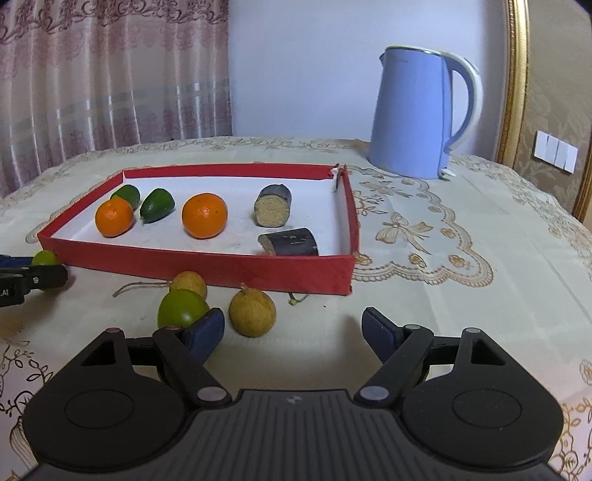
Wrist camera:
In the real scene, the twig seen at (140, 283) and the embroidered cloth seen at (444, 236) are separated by 295 mm, point to point.
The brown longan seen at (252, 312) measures 29 mm across.
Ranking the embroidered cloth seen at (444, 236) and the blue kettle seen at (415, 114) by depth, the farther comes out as the blue kettle.
